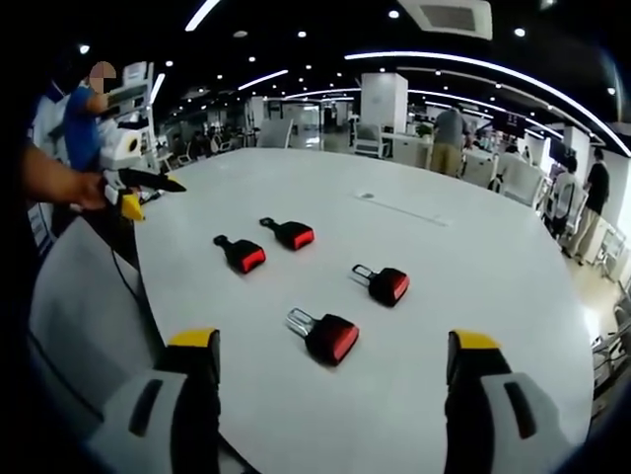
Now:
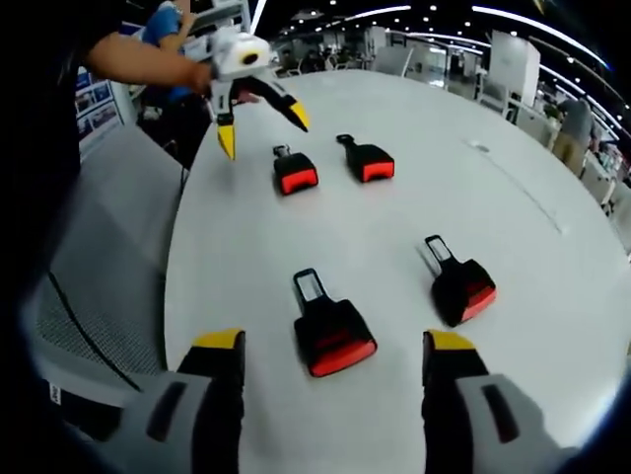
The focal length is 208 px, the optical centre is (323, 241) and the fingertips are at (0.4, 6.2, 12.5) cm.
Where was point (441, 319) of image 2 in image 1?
[382, 305]
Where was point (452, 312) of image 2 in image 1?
[387, 299]
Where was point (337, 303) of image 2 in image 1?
[323, 315]
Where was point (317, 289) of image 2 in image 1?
[305, 316]
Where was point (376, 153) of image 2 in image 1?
[297, 227]
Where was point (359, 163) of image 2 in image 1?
[288, 237]
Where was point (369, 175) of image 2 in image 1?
[298, 243]
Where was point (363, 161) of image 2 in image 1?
[291, 235]
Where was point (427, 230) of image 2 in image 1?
[351, 264]
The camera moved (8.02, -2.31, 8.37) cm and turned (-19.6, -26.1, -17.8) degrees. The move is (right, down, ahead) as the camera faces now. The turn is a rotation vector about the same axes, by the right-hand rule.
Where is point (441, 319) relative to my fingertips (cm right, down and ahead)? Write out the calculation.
In image 1: (382, 305)
Lens distortion: too large to triangulate
Estimated depth ≈ 14.5 cm
Right of the camera ≈ 9.9 cm
Down from the camera ≈ 6.5 cm
From the fingertips = (right, down, depth) - fingertips = (9.9, 6.5, 14.5) - (0.4, 6.2, 12.5) = (9.5, 0.3, 2.0) cm
Would the fingertips close on that exact spot? no
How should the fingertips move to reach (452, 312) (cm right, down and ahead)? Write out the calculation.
In image 1: (387, 299)
Lens distortion: too large to triangulate
Estimated depth ≈ 13.6 cm
Right of the camera ≈ 10.3 cm
Down from the camera ≈ 5.7 cm
From the fingertips = (right, down, depth) - fingertips = (10.3, 5.7, 13.6) - (0.4, 6.2, 12.5) = (9.9, -0.5, 1.1) cm
Would the fingertips close on that exact spot? no
